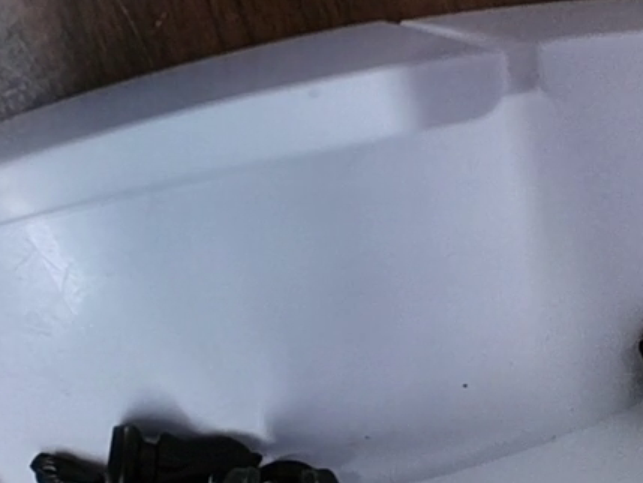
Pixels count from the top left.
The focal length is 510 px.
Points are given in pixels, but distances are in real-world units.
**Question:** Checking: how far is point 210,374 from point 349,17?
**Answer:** 2.7 inches

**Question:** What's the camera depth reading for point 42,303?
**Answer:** 3.2 inches

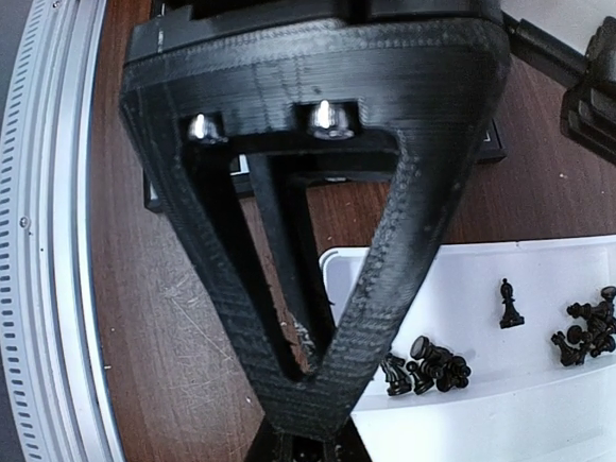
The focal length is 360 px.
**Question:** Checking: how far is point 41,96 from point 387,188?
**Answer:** 13.9 inches

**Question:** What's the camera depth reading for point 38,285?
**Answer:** 10.1 inches

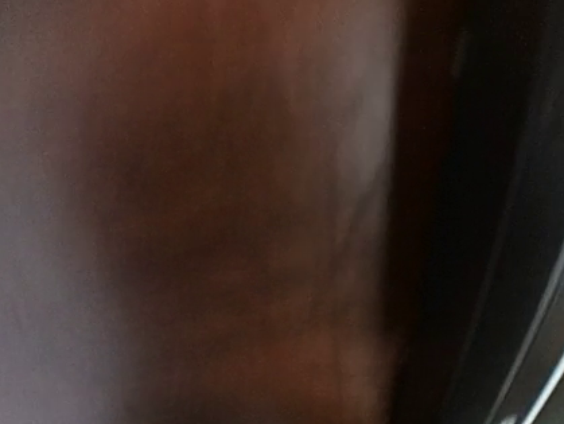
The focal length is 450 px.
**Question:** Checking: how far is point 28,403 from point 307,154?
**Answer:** 2.5 inches

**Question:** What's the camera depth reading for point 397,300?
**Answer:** 2.4 inches

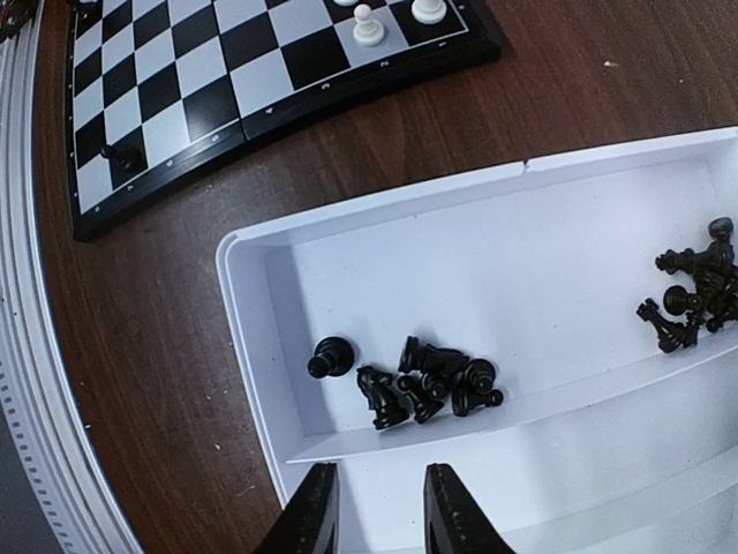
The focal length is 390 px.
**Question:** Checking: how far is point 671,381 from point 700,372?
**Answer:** 0.9 inches

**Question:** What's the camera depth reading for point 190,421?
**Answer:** 8.1 inches

